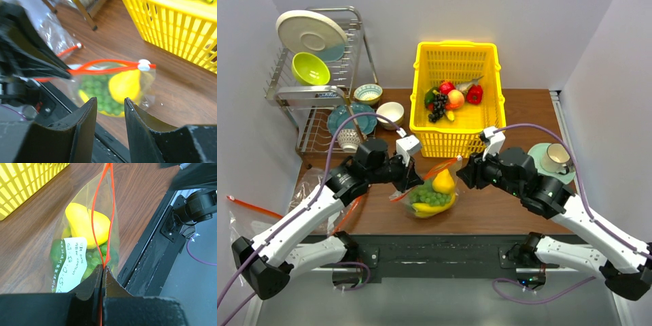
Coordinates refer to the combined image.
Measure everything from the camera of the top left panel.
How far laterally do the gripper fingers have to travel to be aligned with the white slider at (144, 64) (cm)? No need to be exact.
It's 5 centimetres right.
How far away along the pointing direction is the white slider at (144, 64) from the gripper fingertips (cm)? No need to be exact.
It's 5 centimetres.
